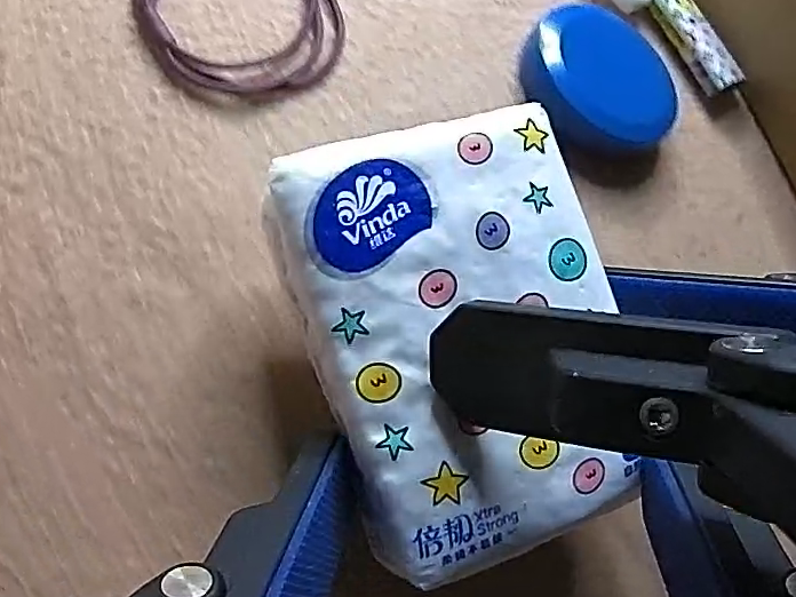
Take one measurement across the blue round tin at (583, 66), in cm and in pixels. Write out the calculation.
Actual size ≈ 5.2 cm
Edge pixels: (541, 15), (655, 152)
Size in the image = √((655 - 541)² + (152 - 15)²) = 178 px
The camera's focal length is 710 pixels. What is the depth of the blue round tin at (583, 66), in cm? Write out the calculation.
Distance = focal length · actual size / size in the image = 710 · 5.2 / 178 = 20.7 cm
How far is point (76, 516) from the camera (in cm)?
10.6
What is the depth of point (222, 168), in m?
0.146
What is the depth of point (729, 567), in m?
0.079
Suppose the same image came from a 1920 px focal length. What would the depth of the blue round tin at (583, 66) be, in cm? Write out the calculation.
Distance = focal length · actual size / size in the image = 1920 · 5.2 / 178 = 56.1 cm
